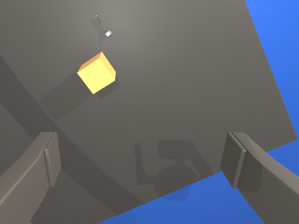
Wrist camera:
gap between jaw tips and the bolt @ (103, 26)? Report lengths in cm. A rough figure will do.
32
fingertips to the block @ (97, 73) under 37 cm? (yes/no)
yes
